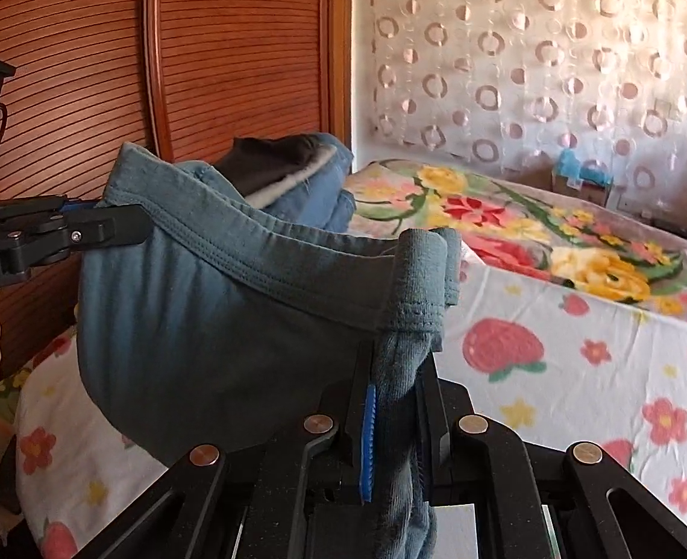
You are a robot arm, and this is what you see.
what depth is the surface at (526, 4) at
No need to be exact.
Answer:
130 cm
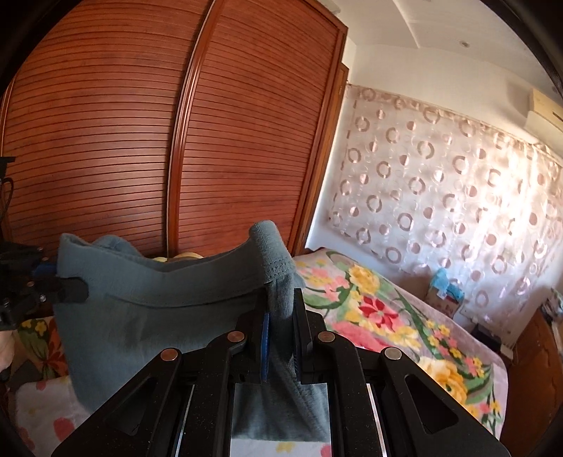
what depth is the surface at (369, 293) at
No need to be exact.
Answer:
95 cm
